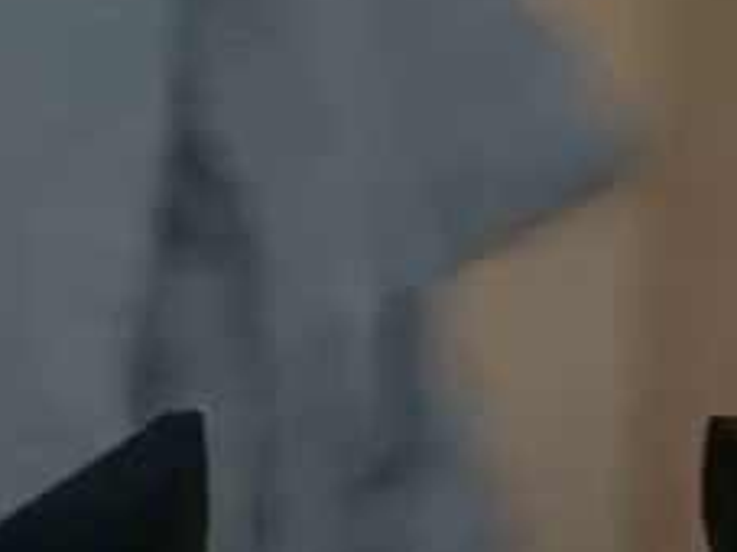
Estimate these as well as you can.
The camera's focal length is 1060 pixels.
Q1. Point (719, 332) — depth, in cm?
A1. 22.1 cm.

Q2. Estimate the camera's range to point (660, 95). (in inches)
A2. 9.2 in.

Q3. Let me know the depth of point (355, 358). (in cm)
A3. 20.4 cm.

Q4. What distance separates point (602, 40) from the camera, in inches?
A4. 9.3 in.

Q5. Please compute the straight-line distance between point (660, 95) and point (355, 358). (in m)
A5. 0.092 m.

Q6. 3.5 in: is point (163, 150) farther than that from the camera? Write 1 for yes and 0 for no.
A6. 1

